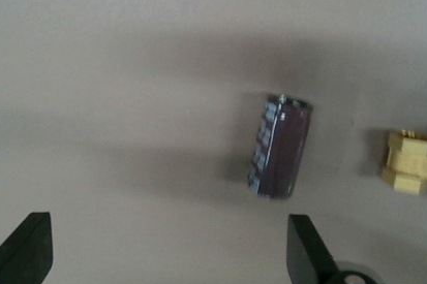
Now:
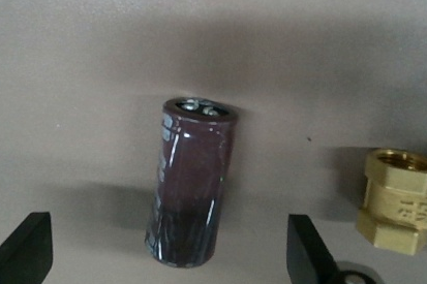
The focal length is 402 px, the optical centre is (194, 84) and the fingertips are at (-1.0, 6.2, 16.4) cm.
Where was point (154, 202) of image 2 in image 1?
[255, 162]
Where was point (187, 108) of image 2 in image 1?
[282, 101]
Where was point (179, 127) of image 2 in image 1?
[279, 113]
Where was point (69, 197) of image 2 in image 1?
[192, 160]
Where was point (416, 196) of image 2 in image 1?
[420, 156]
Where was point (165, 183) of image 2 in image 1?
[270, 148]
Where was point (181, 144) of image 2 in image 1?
[280, 124]
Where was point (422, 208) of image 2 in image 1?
[423, 163]
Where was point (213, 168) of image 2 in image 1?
[298, 139]
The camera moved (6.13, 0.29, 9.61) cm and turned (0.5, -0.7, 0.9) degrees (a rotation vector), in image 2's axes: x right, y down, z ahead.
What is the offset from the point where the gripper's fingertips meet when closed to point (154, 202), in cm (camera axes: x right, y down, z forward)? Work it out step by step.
Match in image 1: (255, 162)
Lens distortion: small
Without the rotation = (255, 162) rotated by (-0.5, 0.7, -0.9) degrees = (261, 165)
Shift in x = 261 - 154 = 107 px
Pixels from centre = 261 - 194 = 67 px
Depth = (focal length * move right - pixels from centre * move ahead) / shift = (402 * 6.13 - 67 * 9.61) / 107 = (2464.26 - 643.87) / 107 = 1820.39 / 107 = 17.0 cm
Right of the camera = (x - centre x) * depth / focal length = (154 - 194) * 17.0 / 402 = -1.7 cm
Down from the camera = (y - centre y) * depth / focal length = (202 - 84) * 17.0 / 402 = 5.0 cm
Offset = (right, down, depth) - fingertips = (-1.7, 5.0, 17.0) - (-1.0, 6.2, 16.4) = (-0.7, -1.2, 0.6) cm
Would closing now pinch that exact spot? maybe
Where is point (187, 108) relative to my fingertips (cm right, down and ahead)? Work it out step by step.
Match in image 1: (282, 101)
Lens distortion: small
Without the rotation = (282, 101) rotated by (-0.5, 0.7, -0.9) degrees = (287, 103)
Shift in x = 287 - 187 = 100 px
Pixels from centre = 287 - 194 = 93 px
Depth = (focal length * move right - pixels from centre * move ahead) / shift = (402 * 6.13 - 93 * 9.61) / 100 = (2464.26 - 893.73) / 100 = 1570.53 / 100 = 15.7 cm
Right of the camera = (x - centre x) * depth / focal length = (187 - 194) * 15.7 / 402 = -0.3 cm
Down from the camera = (y - centre y) * depth / focal length = (108 - 84) * 15.7 / 402 = 0.9 cm
Offset = (right, down, depth) - fingertips = (-0.3, 0.9, 15.7) - (-1.0, 6.2, 16.4) = (0.7, -5.3, -0.7) cm
Would closing now pinch that exact spot? no
